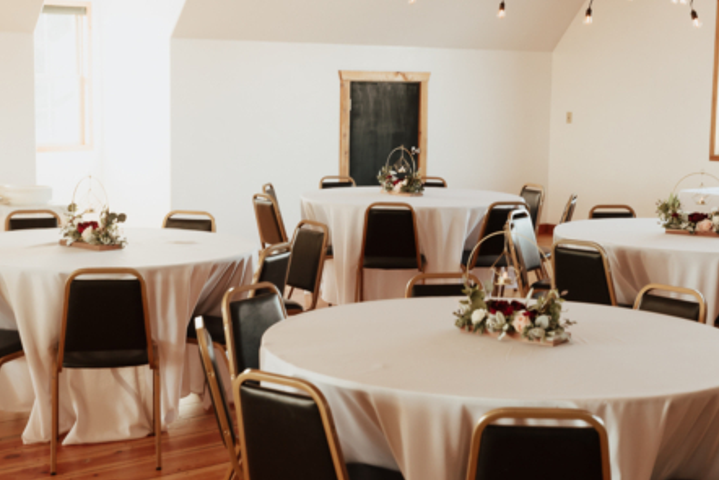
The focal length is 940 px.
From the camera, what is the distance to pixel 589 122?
12.0 meters

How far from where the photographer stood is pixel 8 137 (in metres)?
8.63

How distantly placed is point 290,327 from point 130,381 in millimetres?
1614

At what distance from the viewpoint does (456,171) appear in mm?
11851

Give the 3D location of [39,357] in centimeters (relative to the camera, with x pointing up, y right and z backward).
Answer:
(-54, -149, -440)

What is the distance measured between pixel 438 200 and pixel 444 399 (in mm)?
4780

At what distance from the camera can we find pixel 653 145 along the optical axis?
36.8 feet

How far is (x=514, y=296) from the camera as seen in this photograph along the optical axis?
3.47m

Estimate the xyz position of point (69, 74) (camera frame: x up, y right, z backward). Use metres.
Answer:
(1.98, -3.47, -11.26)

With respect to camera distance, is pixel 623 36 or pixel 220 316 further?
pixel 623 36

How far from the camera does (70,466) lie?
430cm

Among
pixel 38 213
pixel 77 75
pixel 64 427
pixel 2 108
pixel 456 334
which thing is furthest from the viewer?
pixel 77 75

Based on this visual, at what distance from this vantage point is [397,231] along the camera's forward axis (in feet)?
21.2

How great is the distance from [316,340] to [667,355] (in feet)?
3.79

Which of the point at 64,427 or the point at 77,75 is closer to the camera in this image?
the point at 64,427

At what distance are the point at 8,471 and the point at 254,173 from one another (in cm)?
635

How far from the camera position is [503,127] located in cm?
1210

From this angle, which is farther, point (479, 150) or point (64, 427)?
point (479, 150)

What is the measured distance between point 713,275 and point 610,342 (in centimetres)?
210

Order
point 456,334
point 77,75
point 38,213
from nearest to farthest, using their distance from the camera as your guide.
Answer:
point 456,334 < point 38,213 < point 77,75

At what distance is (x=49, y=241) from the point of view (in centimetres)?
527

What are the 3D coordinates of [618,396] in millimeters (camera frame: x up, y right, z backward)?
(-428, 711, -2584)

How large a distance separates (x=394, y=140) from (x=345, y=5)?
1876 mm
